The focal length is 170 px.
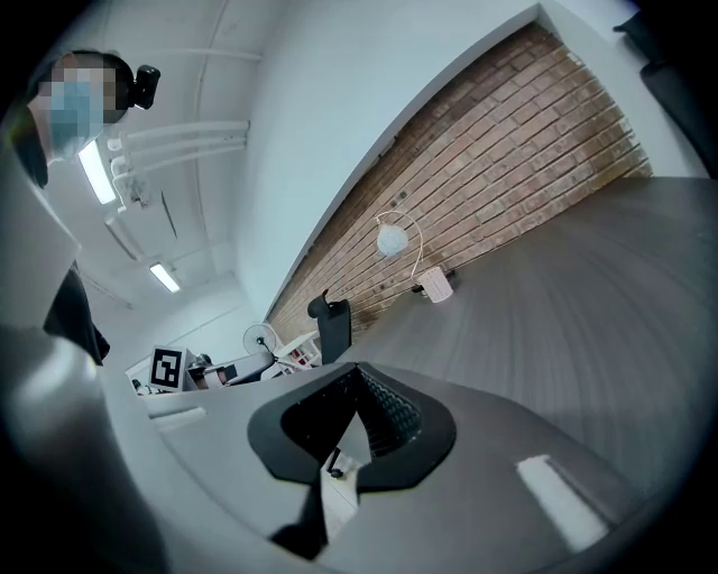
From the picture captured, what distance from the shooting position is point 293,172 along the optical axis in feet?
3.257

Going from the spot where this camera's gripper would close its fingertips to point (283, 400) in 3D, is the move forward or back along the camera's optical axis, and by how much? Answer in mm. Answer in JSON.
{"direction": "back", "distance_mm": 45}

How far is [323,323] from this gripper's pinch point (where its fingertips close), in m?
1.325

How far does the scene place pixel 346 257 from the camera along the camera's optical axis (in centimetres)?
120.5

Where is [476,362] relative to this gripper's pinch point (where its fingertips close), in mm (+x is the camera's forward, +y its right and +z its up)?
(116, 191, -80)

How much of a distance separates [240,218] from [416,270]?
2398mm

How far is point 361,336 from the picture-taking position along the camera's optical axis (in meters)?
0.715

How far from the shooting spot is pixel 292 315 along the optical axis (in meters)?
2.489

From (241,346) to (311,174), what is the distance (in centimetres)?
406.1

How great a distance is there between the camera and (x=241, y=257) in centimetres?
267.6

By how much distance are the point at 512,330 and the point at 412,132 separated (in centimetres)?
83.9

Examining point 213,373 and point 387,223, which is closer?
point 213,373

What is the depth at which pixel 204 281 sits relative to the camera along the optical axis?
3289 millimetres

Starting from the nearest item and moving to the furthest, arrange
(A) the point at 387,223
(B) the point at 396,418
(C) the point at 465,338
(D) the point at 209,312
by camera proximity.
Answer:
(B) the point at 396,418, (C) the point at 465,338, (A) the point at 387,223, (D) the point at 209,312

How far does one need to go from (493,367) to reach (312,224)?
114.4cm

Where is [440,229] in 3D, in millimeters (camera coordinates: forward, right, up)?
(726, 369, 232)

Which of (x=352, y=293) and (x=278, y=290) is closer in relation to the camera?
(x=352, y=293)

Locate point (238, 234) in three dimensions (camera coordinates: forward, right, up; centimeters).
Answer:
(232.6, -196.2, 71.3)

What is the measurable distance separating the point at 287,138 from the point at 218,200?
6.202ft

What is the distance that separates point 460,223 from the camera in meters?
0.659

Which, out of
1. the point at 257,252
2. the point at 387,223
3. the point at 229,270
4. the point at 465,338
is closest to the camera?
the point at 465,338

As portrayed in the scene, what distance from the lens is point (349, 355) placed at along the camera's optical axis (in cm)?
59.0

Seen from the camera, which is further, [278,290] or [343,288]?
[278,290]

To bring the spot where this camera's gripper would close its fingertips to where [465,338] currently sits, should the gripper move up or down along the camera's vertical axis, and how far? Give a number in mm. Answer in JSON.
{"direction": "down", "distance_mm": 65}

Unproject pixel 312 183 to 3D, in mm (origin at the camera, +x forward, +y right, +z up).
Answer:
(931, -294, 586)

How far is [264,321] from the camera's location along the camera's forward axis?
359.1cm

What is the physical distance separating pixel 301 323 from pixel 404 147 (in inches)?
93.47
